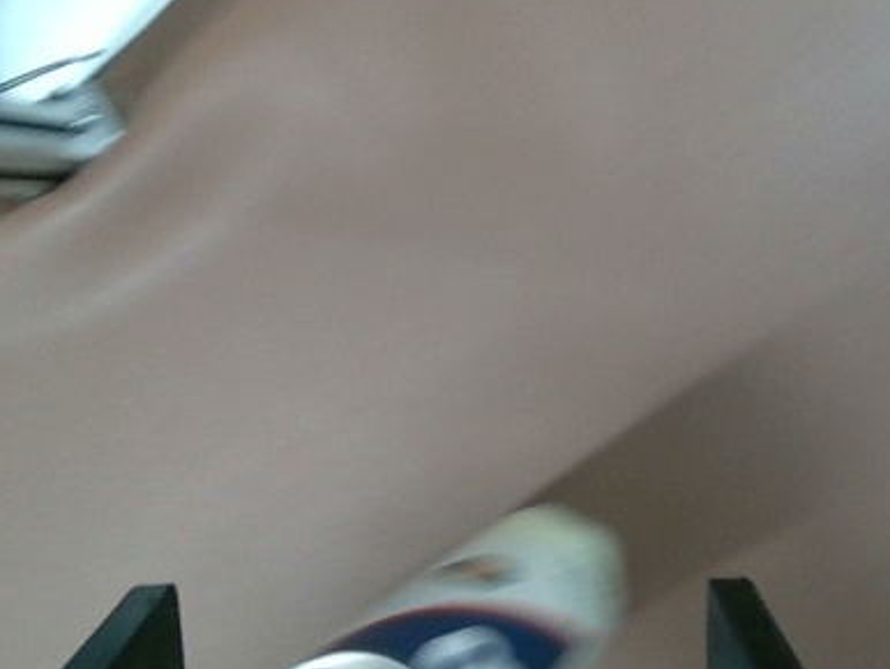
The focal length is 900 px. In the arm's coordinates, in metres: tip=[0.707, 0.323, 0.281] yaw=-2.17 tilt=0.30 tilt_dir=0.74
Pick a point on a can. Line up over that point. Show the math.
Can: pixel (510, 626)
Going straight down, the gripper lands at: (646, 366)
Offset right in the picture: about -0.029 m
Offset up in the picture: about -0.071 m
Picture right, in the arm's axes = (cos(yaw), sin(yaw)) = (cos(-2.17), sin(-2.17)) = (-0.564, -0.826)
Picture up, in the arm's axes = (-sin(yaw), cos(yaw)) = (0.826, -0.564)
Move = offset right * picture right + offset up * picture up = -0.029 * (-0.564, -0.826) + (-0.071) * (0.826, -0.564) = (-0.042, 0.064) m
Target = tip + move = (0.707, 0.323) + (-0.042, 0.064) = (0.665, 0.387) m
Length of the move = sqrt((-0.042)^2 + 0.064^2) = 0.077 m
Lined up to begin with (within 0.02 m)? 0.077 >= 0.02, so no
